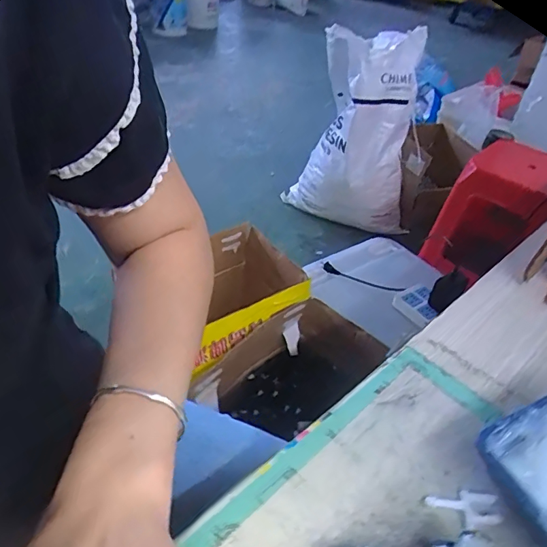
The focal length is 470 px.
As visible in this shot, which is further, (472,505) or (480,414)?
(480,414)

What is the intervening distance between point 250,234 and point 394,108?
0.801 m

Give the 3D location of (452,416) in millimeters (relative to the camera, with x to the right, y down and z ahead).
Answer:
(128, 102, 334)

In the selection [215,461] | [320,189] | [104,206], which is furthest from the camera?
[320,189]

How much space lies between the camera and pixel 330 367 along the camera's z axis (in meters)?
0.841

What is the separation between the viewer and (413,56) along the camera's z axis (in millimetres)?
1392

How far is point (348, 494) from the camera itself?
282 mm

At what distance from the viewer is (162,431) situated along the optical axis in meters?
0.238

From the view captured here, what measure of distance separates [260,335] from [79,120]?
0.655 meters

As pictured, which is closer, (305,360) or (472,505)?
(472,505)

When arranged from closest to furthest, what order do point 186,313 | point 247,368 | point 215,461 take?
point 186,313
point 215,461
point 247,368

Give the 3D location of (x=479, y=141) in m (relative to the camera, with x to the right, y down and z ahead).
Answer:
(0.812, -0.522, 1.845)

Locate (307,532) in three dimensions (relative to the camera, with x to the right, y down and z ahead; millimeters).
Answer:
(19, 148, 267)

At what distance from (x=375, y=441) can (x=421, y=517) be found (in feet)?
0.165

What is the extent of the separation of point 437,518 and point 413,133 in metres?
1.484

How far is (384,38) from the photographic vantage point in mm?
1555

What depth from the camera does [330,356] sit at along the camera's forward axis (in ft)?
2.768

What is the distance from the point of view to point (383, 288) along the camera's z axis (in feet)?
3.344

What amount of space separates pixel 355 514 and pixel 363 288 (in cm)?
80.6

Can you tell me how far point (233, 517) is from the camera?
269 millimetres

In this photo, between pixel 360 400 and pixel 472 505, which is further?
pixel 360 400

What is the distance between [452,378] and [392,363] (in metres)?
0.046

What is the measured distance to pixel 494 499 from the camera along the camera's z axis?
0.282 m
